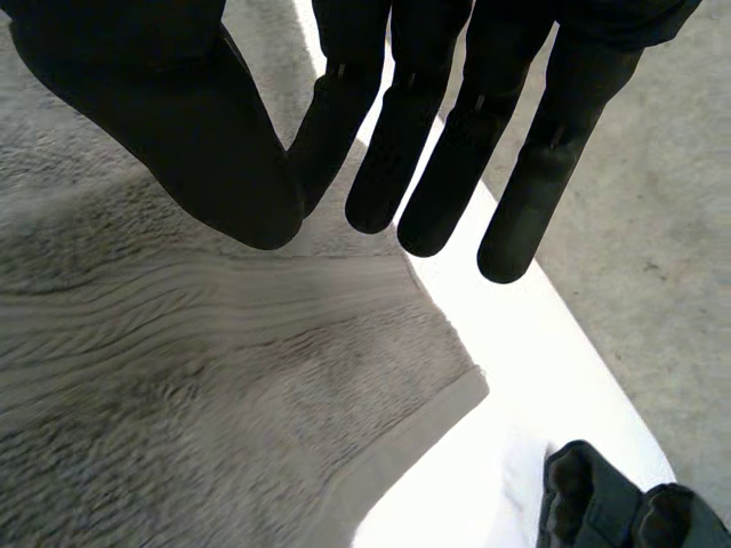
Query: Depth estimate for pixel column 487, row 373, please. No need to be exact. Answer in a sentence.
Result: From the lens, pixel column 487, row 373 is about 12 in away.
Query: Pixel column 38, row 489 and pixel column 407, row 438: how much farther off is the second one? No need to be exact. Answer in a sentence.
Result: Relative to the camera, pixel column 407, row 438 is deeper than pixel column 38, row 489 by 4 in.
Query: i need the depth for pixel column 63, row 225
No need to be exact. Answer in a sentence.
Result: The camera sees pixel column 63, row 225 at a depth of 5 in.
